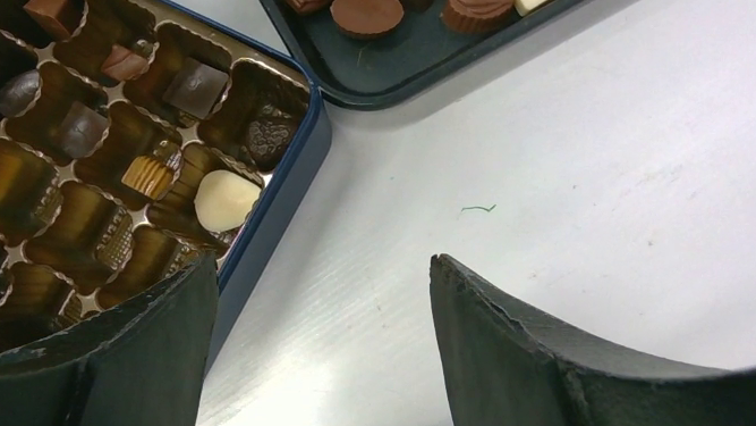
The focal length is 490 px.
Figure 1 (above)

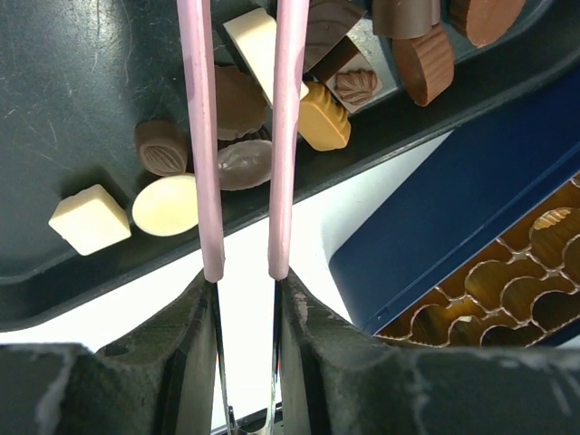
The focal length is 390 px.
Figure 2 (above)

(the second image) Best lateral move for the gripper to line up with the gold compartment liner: right.
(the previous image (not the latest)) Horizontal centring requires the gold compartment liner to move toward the right.
